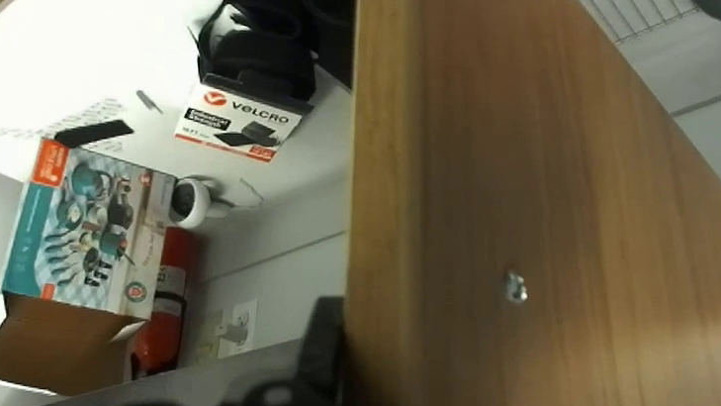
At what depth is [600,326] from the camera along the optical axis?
20.6 cm

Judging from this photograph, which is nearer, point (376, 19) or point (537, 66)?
point (376, 19)

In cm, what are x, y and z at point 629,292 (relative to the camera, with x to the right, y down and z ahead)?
(8.8, 2.9, 23.1)

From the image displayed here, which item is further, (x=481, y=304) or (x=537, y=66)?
(x=537, y=66)

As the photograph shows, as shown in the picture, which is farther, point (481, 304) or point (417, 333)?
point (481, 304)

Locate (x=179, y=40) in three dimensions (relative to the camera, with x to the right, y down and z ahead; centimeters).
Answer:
(-25.4, -22.9, 105.1)

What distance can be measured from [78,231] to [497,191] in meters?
1.176

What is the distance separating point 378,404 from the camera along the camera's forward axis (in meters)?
0.133

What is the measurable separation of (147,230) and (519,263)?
3.959 ft

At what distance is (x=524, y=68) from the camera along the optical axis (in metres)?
0.218

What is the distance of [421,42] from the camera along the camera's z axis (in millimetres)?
175

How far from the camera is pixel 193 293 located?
5.065 feet

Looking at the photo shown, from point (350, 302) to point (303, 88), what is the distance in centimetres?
92.7

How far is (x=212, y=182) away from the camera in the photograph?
4.581 ft

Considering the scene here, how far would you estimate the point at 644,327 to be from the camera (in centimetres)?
23.3

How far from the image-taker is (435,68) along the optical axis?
0.577 feet

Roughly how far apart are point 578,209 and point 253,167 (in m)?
1.159
